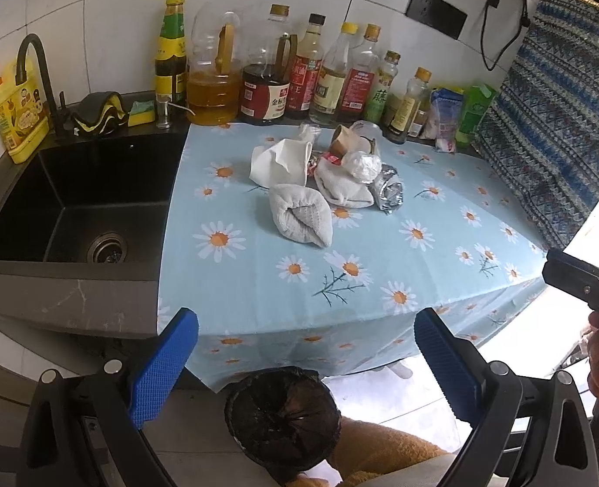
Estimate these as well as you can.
foil wrapper position in the image: column 387, row 193
daisy cloth (x, y): column 394, row 259
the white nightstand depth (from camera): Not in view
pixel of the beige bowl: Not in the image
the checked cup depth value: No checked cup in this image
